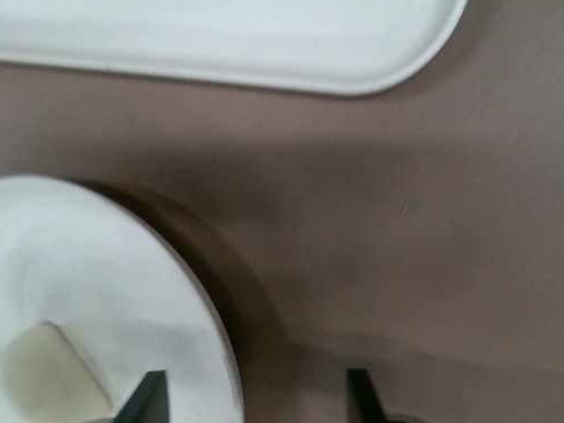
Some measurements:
Q1. Could you estimate how much farther the plate near (91, 271) is from the camera than the surface at (491, 305)? Report lengths in inches. No need to be exact. Return JSON.
A1. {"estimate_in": 2}

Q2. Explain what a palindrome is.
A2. A palindrome is a word or phrase that reads the same forwards and backwards, such as "level".

Q3. If I'm looking through this camera, how far away is the point near (34, 374)? Report lengths in inches. No need to be exact. Return JSON.
A3. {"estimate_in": 8}

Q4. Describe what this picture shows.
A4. A round white plate holding a pale, blocky item and a white tray with a rounded corner sit on a brownish surface, with dark gripper tips at the bottom edge.

Q5. If I'm looking through this camera, how far away is the surface at (70, 332)? Report lengths in inches. No need to be exact. Return JSON.
A5. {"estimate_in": 9}

Q6. I'm wondering how far the point near (34, 374) is from the surface at (189, 305). Report lengths in inches. No need to be exact. Return JSON.
A6. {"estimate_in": 3}

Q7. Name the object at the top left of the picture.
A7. A white tray with a rounded corner

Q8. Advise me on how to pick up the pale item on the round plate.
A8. Grip it gently by its opposite sides and lift it straight up without pushing on the plate.

